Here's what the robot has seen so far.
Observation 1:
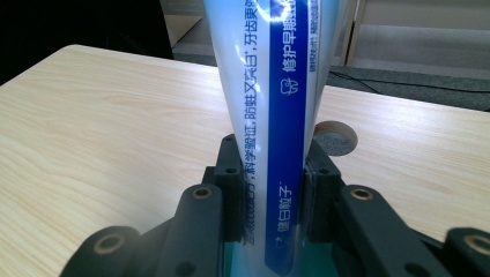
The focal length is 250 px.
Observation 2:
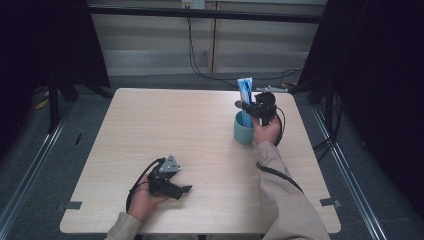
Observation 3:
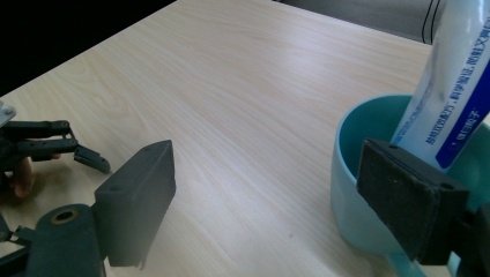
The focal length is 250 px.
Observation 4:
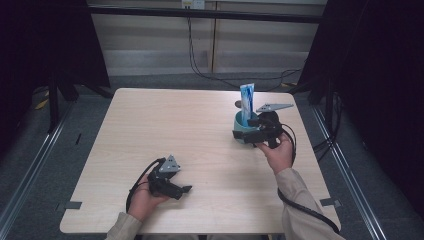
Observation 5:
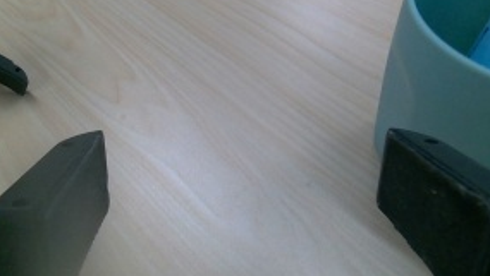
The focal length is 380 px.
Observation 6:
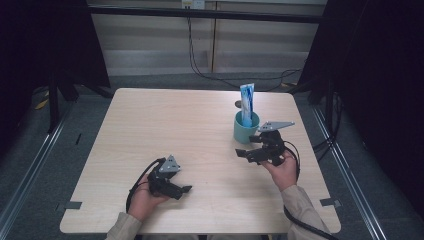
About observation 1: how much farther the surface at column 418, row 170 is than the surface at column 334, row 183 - 15.7 centimeters
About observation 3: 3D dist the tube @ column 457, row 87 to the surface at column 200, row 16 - 47.1 centimeters
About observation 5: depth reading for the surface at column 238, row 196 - 21.1 centimeters
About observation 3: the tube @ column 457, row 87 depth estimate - 11.6 centimeters
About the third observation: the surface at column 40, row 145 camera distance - 25.0 centimeters
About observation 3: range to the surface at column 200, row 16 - 49.1 centimeters
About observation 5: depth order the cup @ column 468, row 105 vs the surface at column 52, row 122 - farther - The surface at column 52, row 122
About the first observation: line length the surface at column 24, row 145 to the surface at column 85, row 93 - 10.7 centimeters
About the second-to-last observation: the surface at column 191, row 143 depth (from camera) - 23.2 centimeters
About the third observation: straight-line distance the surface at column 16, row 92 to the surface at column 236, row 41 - 39.0 centimeters
